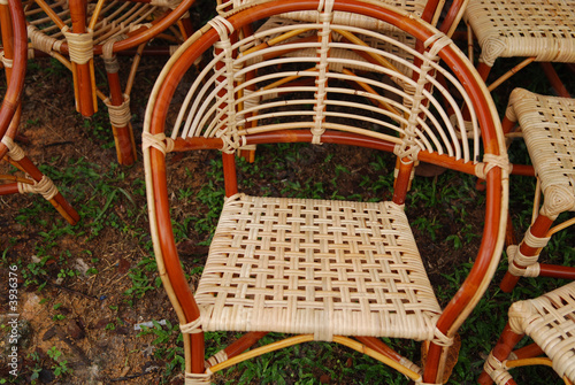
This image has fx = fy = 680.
### For this image, is the camera closer to the chair leg seen at 120,115 or not, when compared with the woven cord wrapping seen at 229,87?
(A) Yes (B) No
(B) No

### depth from camera for the point at 107,202
(A) 1.63 meters (B) 0.87 meters
(A) 1.63 meters

### I want to know how far the chair joint wrapping seen at 39,187 is from the camera.
(A) 2.33 meters (B) 1.44 meters (C) 0.89 meters (D) 0.55 meters
(B) 1.44 meters

### What is the depth separation between the point at 262,213 and the point at 470,216, the farther of the two?
(A) 0.42 meters (B) 0.91 meters
(A) 0.42 meters

### Find the distance between the point at 290,232 and the camera.
(A) 0.63 meters (B) 2.34 meters (C) 4.51 meters (D) 1.22 meters
(D) 1.22 meters

### Measure the straight-line distance from the woven cord wrapping seen at 229,87 to the chair joint wrapping seen at 39,187.
(A) 0.12 meters (B) 0.54 meters (C) 0.25 meters (D) 0.06 meters
(B) 0.54 meters

